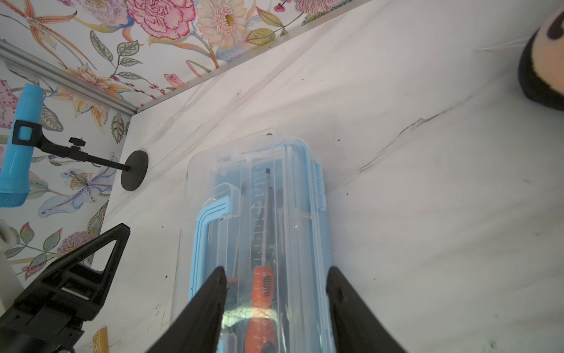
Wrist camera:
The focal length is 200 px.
Input: What is the fingertip distance to the blue handle at (x=218, y=209), in centimeters?
Output: I'd put it at 12.6 cm.
